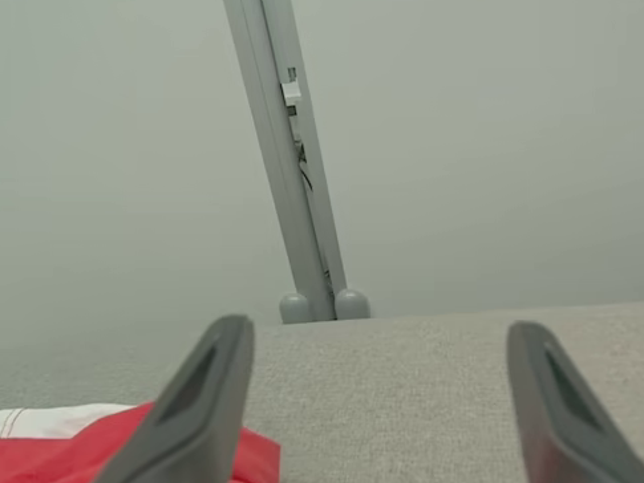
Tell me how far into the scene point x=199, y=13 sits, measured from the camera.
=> About 68.7 centimeters.
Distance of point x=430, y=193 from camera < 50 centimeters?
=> No.
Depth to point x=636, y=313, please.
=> The depth is 39.5 centimeters.
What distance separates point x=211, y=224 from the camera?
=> Close to 77.7 centimeters.
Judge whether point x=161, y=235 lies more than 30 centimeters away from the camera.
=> Yes.
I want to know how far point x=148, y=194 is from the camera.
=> Its depth is about 78.1 centimeters.
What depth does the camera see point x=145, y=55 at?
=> Somewhere near 71.7 centimeters.
